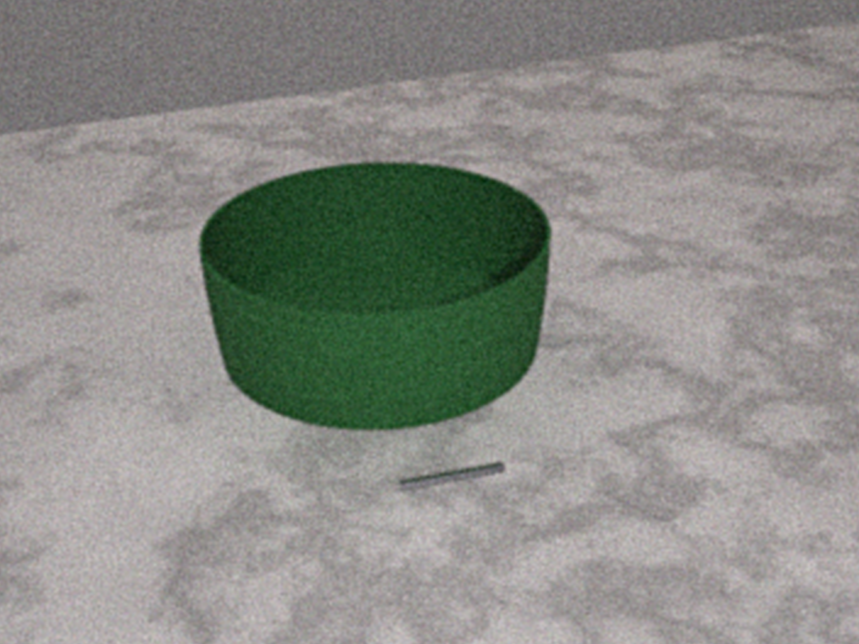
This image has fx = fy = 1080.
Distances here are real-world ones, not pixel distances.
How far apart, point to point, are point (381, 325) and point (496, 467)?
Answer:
5.2 cm
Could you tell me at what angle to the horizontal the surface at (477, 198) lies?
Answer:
88°
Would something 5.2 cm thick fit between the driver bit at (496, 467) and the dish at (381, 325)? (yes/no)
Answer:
no
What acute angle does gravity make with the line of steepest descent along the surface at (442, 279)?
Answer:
90°
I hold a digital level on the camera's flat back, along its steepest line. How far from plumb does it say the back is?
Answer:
30°
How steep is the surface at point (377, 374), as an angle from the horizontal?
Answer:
86°
